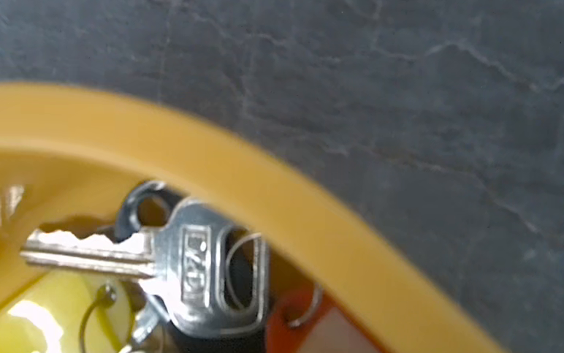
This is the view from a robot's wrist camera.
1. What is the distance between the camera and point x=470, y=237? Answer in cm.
10.9 cm
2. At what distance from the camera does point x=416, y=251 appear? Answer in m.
0.109 m
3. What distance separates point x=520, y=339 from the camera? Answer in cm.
11.1 cm
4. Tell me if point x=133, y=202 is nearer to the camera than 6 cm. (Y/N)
N
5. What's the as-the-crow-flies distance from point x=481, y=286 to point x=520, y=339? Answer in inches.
0.5 in
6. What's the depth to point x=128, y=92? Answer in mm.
105 mm
